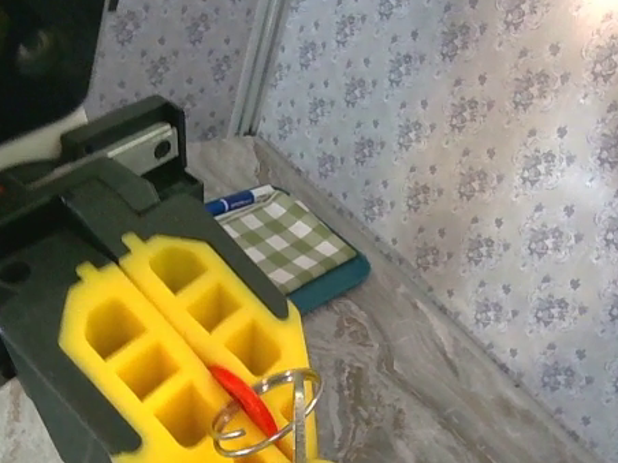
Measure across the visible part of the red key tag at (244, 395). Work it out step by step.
True size ≈ 1.8 cm
Opposite edges: (218, 366), (276, 432)
Apparent size = √((276 - 218)² + (432 - 366)²) = 88 px
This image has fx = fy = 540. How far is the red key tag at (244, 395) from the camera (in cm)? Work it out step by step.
Distance = focal length × true size / apparent size = 540 × 1.8 / 88 = 11.0 cm
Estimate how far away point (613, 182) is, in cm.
56.2
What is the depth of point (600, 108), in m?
0.551
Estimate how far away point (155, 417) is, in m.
0.102
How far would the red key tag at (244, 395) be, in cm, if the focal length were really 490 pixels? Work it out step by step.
Distance = focal length × true size / apparent size = 490 × 1.8 / 88 = 10.0 cm
